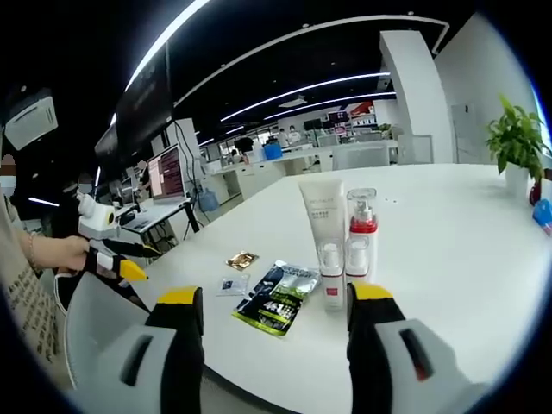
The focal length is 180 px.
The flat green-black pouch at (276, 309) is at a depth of 10 inches.
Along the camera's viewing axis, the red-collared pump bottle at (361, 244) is 7 inches out.
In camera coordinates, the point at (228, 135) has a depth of 206 inches.
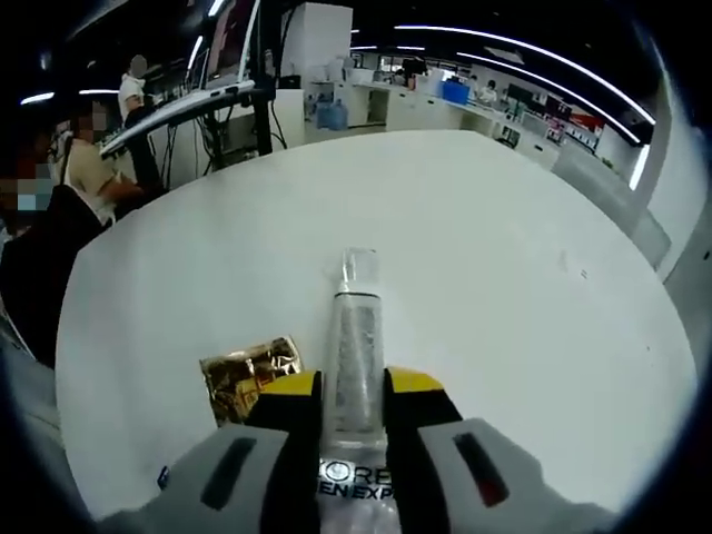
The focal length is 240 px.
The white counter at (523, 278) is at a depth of 7 inches.
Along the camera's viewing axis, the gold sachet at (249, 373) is 5 inches out.
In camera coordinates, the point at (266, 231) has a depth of 8 inches.
